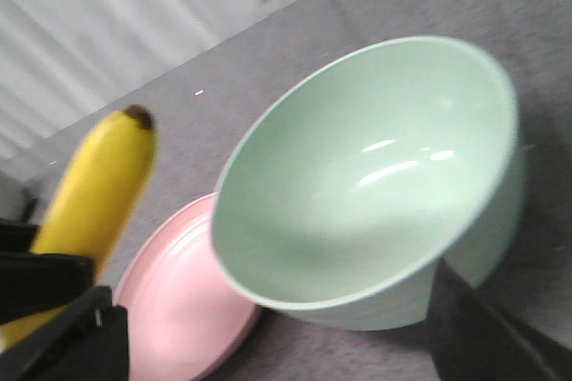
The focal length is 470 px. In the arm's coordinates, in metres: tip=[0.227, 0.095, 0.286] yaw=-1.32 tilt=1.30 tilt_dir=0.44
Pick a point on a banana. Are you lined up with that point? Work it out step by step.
Banana: pixel (99, 190)
Spot straight below the gripper: below the image
Error right in the image ≈ -0.099 m
Error up in the image ≈ 0.111 m
Image right, in the arm's axes = (cos(yaw), sin(yaw)) = (cos(-1.32), sin(-1.32)) = (0.248, -0.969)
Image up, in the arm's axes = (-sin(yaw), cos(yaw)) = (0.969, 0.248)
Move = error right * image right + error up * image up = -0.099 * (0.248, -0.969) + 0.111 * (0.969, 0.248) = (0.083, 0.123) m
Goal = tip + move = (0.227, 0.095) + (0.083, 0.123) = (0.310, 0.218) m
Length of the move = sqrt(0.083^2 + 0.123^2) = 0.148 m
Lined up (within 0.02 m)? 0.148 >= 0.02, so no
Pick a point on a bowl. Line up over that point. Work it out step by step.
Bowl: pixel (383, 170)
Spot straight below the gripper: below the image
Error right in the image ≈ 0.000 m
Error up in the image ≈ 0.216 m
Image right, in the arm's axes = (cos(yaw), sin(yaw)) = (cos(-1.32), sin(-1.32)) = (0.248, -0.969)
Image up, in the arm's axes = (-sin(yaw), cos(yaw)) = (0.969, 0.248)
Move = error right * image right + error up * image up = 0.000 * (0.248, -0.969) + 0.216 * (0.969, 0.248) = (0.209, 0.054) m
Goal = tip + move = (0.227, 0.095) + (0.209, 0.054) = (0.436, 0.149) m
Length of the move = sqrt(0.209^2 + 0.054^2) = 0.216 m
Already lined up (within 0.02 m)? 0.216 >= 0.02, so no
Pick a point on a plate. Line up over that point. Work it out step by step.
Plate: pixel (187, 319)
Spot straight below the gripper: below the image
Error right in the image ≈ -0.210 m
Error up in the image ≈ 0.179 m
Image right, in the arm's axes = (cos(yaw), sin(yaw)) = (cos(-1.32), sin(-1.32)) = (0.248, -0.969)
Image up, in the arm's axes = (-sin(yaw), cos(yaw)) = (0.969, 0.248)
Move = error right * image right + error up * image up = -0.210 * (0.248, -0.969) + 0.179 * (0.969, 0.248) = (0.121, 0.248) m
Goal = tip + move = (0.227, 0.095) + (0.121, 0.248) = (0.348, 0.343) m
Length of the move = sqrt(0.121^2 + 0.248^2) = 0.276 m
Already lined up (within 0.02 m)? 0.276 >= 0.02, so no
